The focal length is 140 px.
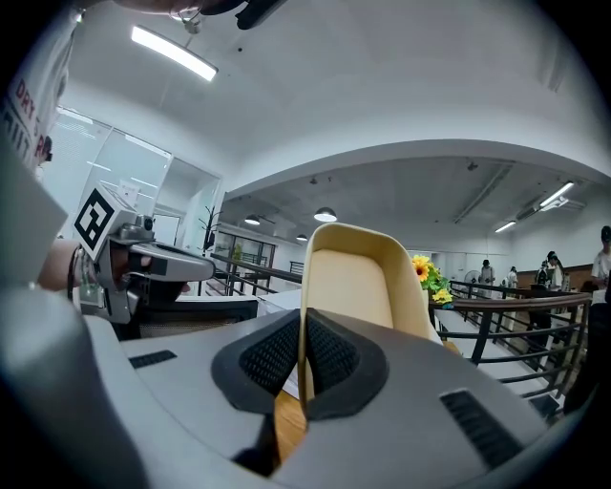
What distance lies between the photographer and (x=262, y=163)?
196.4 cm

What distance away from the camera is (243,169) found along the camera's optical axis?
2274 millimetres

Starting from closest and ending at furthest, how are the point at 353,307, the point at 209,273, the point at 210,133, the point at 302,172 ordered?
1. the point at 353,307
2. the point at 209,273
3. the point at 302,172
4. the point at 210,133

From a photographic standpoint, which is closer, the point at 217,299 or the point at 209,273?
the point at 209,273

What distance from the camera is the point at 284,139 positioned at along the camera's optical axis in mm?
1813

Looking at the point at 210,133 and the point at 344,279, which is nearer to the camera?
the point at 344,279

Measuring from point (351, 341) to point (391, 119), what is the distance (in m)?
1.66

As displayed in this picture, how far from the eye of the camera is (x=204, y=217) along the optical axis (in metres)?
2.27

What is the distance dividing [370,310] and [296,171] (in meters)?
1.72

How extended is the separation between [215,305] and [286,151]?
1937 millimetres

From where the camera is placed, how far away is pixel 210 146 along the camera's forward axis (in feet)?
6.69

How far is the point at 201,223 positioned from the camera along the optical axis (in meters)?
2.29

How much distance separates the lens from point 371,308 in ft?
0.47

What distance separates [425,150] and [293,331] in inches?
59.26

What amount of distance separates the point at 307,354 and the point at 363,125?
1691 millimetres

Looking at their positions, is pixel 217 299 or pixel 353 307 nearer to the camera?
pixel 353 307

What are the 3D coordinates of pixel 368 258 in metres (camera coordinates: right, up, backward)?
(0.076, -0.020, -0.168)

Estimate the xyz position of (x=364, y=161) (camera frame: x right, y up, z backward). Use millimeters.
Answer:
(553, 773, -1237)

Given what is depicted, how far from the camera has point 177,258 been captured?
0.424 feet

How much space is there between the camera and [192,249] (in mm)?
2347

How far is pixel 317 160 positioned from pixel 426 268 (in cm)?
143.0

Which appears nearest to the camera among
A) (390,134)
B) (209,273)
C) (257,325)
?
(257,325)

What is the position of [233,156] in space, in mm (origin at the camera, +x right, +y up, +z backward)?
(-1435, 1679, -2406)
